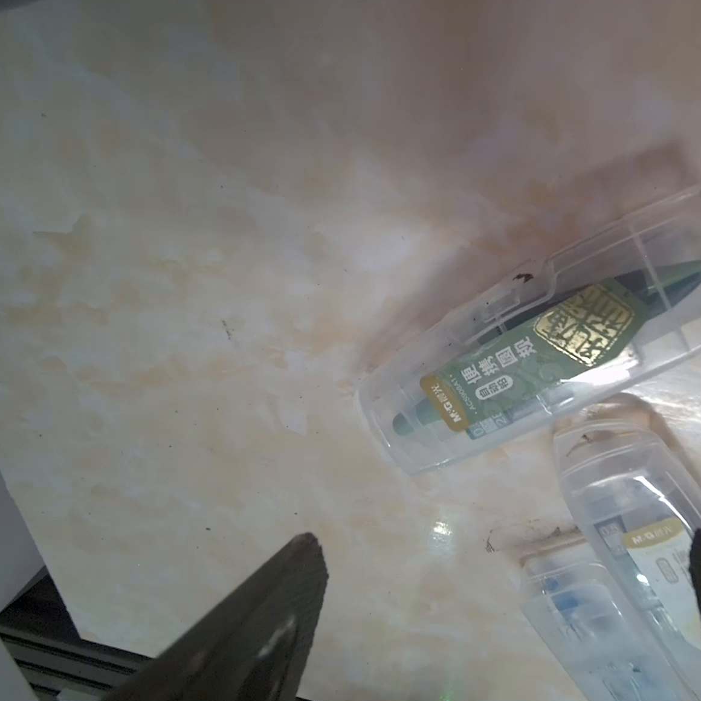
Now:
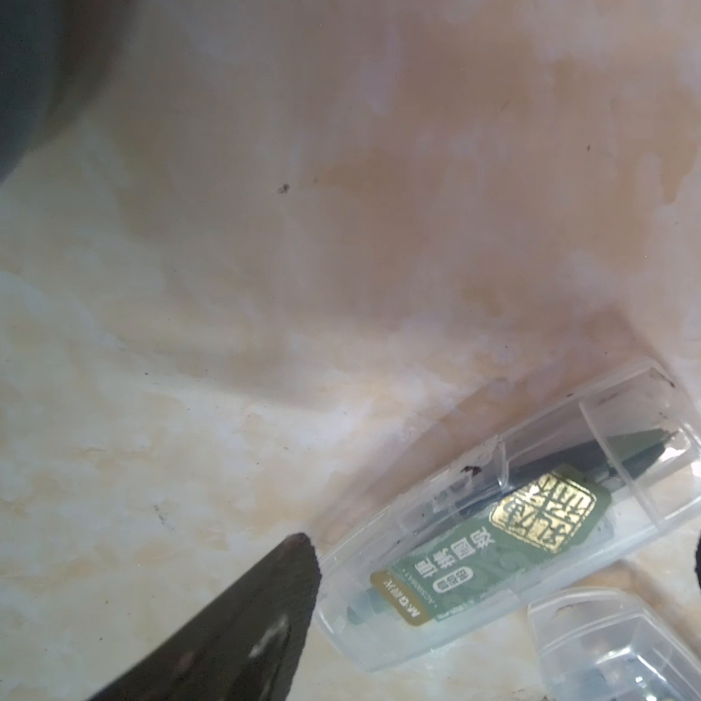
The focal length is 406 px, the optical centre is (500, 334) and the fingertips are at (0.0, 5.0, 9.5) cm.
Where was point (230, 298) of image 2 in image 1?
[304, 112]
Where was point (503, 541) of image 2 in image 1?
[544, 351]
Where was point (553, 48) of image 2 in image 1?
out of view
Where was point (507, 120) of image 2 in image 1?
out of view
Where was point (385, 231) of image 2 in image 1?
[457, 49]
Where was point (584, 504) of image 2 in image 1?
[622, 318]
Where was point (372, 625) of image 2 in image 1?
[416, 435]
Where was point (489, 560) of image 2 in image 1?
[529, 370]
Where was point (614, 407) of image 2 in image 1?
[662, 234]
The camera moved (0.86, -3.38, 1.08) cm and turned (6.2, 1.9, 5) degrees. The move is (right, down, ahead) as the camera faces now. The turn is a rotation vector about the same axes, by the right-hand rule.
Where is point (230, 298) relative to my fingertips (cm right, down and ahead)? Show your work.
In image 1: (304, 112)
Lens distortion: small, but non-square pixels can throw off triangulation
Depth ≈ 11.3 cm
Right of the camera = (x - centre x) · depth / focal length = (230 - 500) · 11.3 / 406 = -7.5 cm
Down from the camera = (y - centre y) · depth / focal length = (298 - 334) · 11.3 / 406 = -1.0 cm
From the fingertips = (right, down, depth) - fingertips = (-7.5, -1.0, 11.3) - (0.0, 5.0, 9.5) = (-7.5, -6.0, 1.8) cm
Between the fingers? no
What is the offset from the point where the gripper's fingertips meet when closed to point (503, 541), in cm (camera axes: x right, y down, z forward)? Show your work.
In image 1: (544, 351)
Lens distortion: small, but non-square pixels can throw off triangulation
Depth ≈ 10.6 cm
Right of the camera ≈ 0.1 cm
Down from the camera ≈ 5.1 cm
From the fingertips = (right, down, depth) - fingertips = (0.1, 5.1, 10.6) - (0.0, 5.0, 9.5) = (0.1, 0.1, 1.1) cm
Between the fingers? maybe
